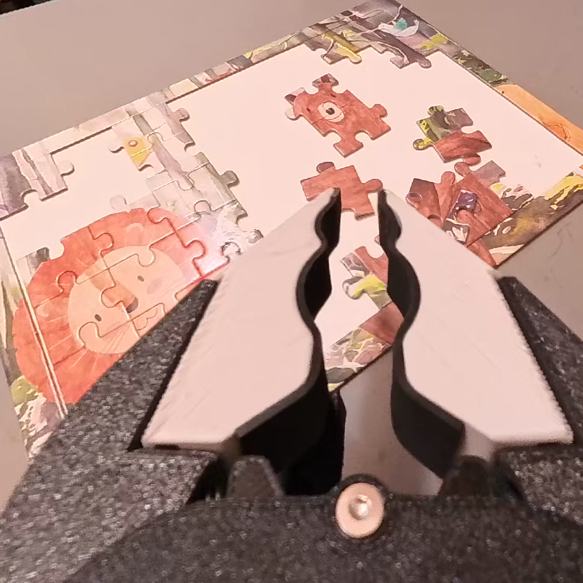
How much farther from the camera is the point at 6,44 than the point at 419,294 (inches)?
approximately 9.0 inches
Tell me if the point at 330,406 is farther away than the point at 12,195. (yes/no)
no
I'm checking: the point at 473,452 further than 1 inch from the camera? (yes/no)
yes
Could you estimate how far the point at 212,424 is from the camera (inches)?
approximately 2.8 inches
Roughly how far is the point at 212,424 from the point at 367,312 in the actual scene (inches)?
approximately 5.0 inches
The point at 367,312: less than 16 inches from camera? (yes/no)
yes
